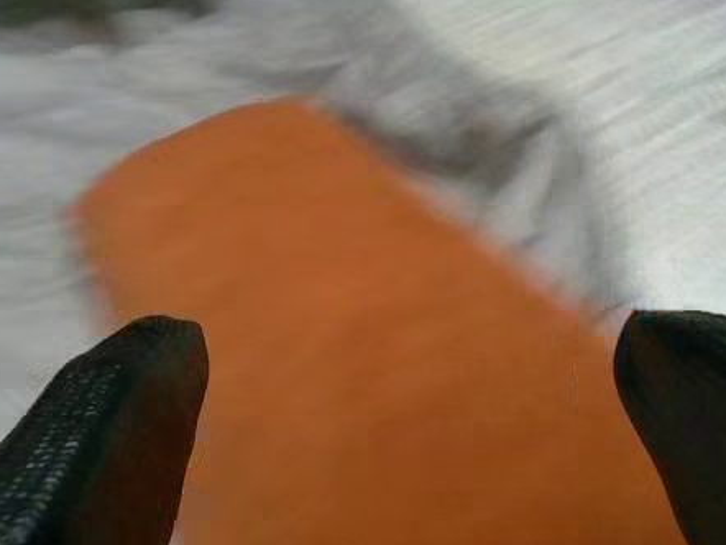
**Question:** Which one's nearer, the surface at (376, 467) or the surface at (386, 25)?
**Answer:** surface at (376, 467)

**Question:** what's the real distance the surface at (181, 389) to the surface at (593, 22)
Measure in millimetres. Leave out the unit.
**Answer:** 847

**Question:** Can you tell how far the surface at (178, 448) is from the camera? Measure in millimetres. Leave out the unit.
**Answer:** 90

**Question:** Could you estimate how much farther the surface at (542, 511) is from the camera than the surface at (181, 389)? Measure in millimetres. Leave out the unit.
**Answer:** 131

